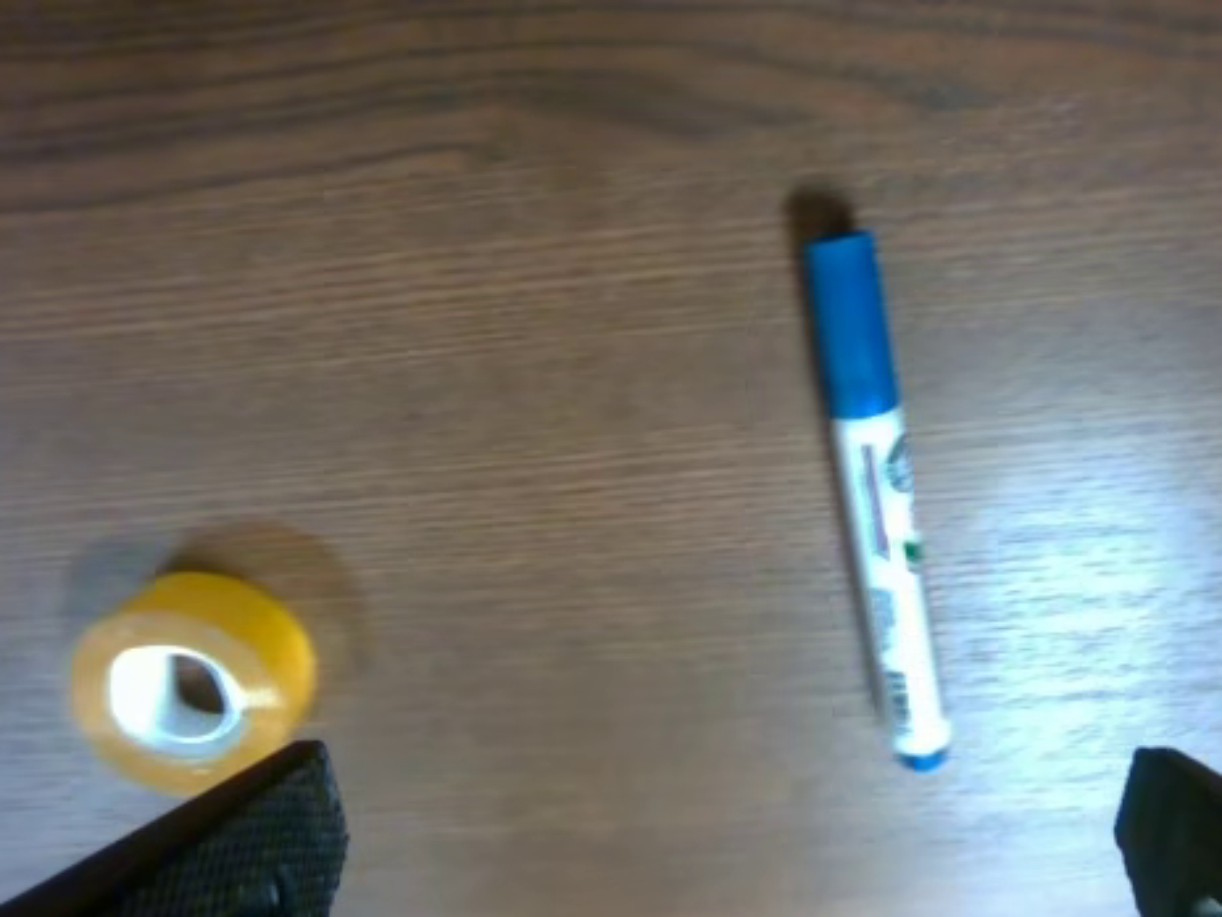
<question>Checking: how far is the roll from my camera right now? Answer in cm. Leave out the unit.</question>
<answer>22.0</answer>
<question>What width must the gripper clear to close on the blue-capped marker? Answer in cm. Leave out the unit.</question>
<answer>1.5</answer>
<question>what is distance of the blue-capped marker to the camera
Answer in cm. Leave out the unit.</question>
<answer>17.9</answer>
